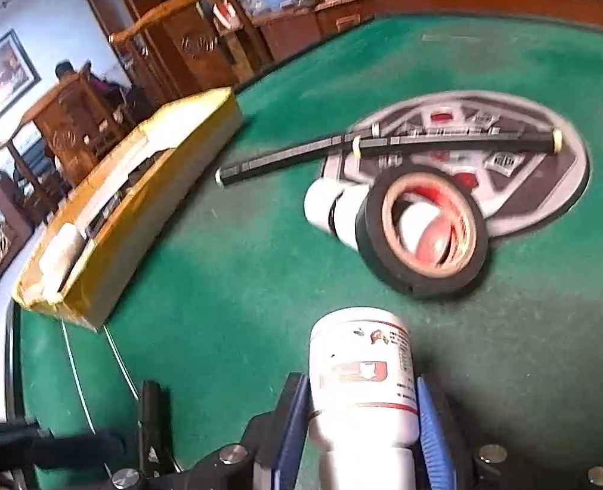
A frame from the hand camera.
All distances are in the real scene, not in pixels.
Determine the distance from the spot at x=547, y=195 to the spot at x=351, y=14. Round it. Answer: 152 cm
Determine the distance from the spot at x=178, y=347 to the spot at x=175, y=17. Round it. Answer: 118 cm
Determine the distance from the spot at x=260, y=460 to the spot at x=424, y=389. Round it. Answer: 5 cm
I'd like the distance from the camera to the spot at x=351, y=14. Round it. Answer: 135 cm
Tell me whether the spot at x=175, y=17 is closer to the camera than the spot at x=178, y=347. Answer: no
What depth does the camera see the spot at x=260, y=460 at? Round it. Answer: 7 cm
